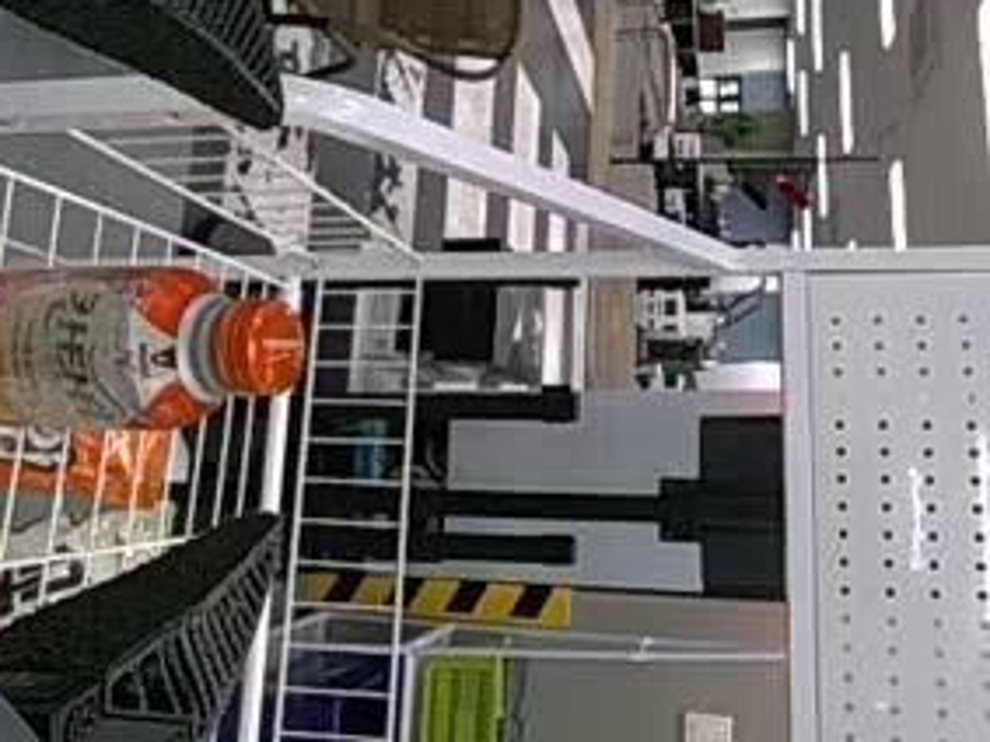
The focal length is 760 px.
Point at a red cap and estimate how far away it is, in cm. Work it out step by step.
Pixel: (260, 341)
Endpoints: (260, 302), (260, 393)
Apparent span = 393 − 302 = 91 px
Actual span ≈ 3.5 cm
Depth = focal length × actual span / apparent span = 760 × 3.5 / 91 = 29.2 cm
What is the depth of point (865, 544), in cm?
44.2
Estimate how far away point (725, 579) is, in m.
1.38
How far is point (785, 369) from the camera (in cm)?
46.9
